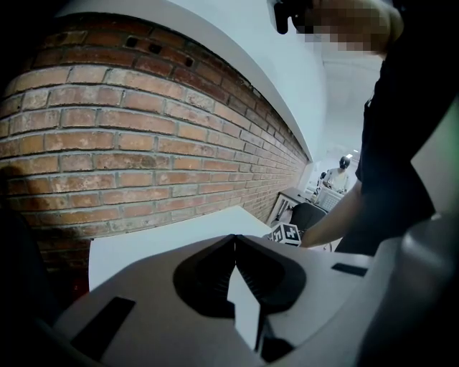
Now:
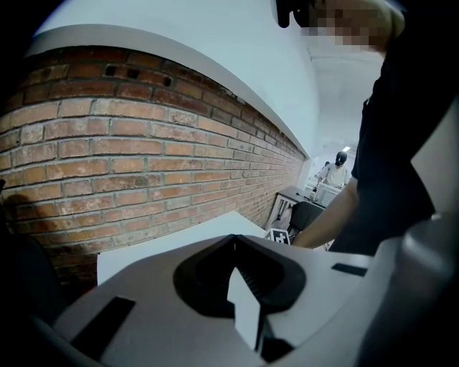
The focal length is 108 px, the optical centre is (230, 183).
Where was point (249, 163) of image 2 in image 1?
[257, 158]
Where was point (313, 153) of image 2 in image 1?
[316, 157]
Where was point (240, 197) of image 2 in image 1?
[245, 192]
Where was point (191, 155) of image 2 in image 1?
[204, 140]
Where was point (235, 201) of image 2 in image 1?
[240, 195]
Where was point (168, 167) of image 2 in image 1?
[178, 150]
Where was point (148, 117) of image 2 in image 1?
[165, 94]
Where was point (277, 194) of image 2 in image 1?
[280, 194]
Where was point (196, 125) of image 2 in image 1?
[212, 111]
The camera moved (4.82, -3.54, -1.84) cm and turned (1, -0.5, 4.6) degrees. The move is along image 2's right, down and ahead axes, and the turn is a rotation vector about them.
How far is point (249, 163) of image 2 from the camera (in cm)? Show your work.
Same point in image 1: (257, 158)
Lens distortion: small
With the camera's turn undone = (257, 158) rotated by (-1, 0.5, -4.6) degrees = (256, 158)
Disparity in x = 256 − 249 = 7 px, too small to triangulate
Depth by eye ≈ 74.3 cm
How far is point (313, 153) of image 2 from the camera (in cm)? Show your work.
Same point in image 1: (316, 157)
Lens distortion: too large to triangulate
Depth by eye ≈ 230.3 cm
